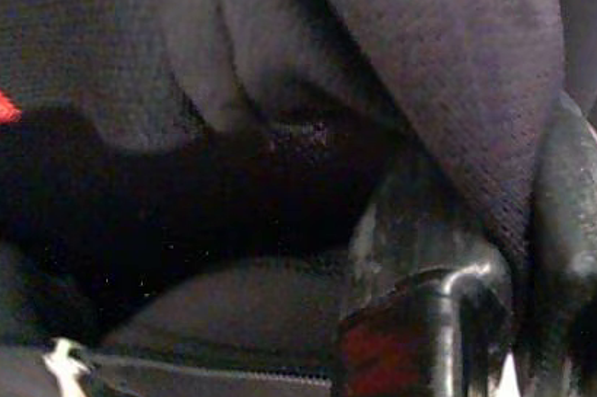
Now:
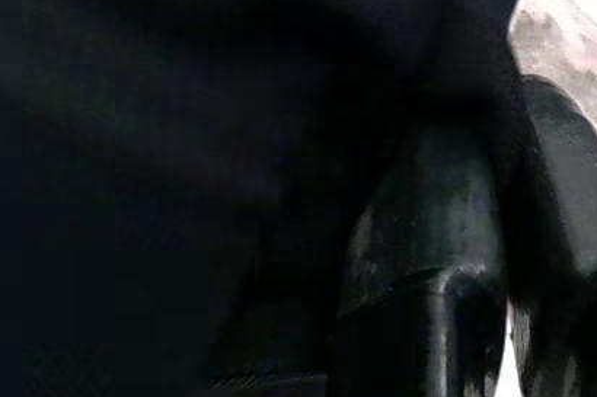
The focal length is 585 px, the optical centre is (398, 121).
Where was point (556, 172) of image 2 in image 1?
on the gripper
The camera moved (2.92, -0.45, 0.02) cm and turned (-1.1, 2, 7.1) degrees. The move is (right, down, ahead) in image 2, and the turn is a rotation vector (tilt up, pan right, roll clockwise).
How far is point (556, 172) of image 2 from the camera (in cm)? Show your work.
Match in image 1: it moves with the camera, so can't triangulate
Depth ≈ 6.1 cm
